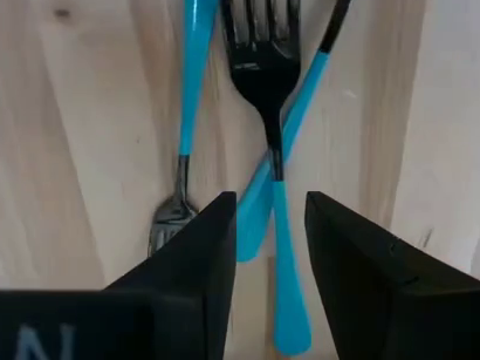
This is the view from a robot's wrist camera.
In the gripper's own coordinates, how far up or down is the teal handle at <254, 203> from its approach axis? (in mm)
Down: 23 mm

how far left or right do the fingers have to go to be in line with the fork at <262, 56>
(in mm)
Left: 4 mm

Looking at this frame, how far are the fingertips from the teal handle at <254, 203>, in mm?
Approximately 52 mm

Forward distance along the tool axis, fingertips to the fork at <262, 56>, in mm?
Approximately 41 mm

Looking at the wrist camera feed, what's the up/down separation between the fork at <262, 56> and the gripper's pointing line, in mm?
Up: 38 mm

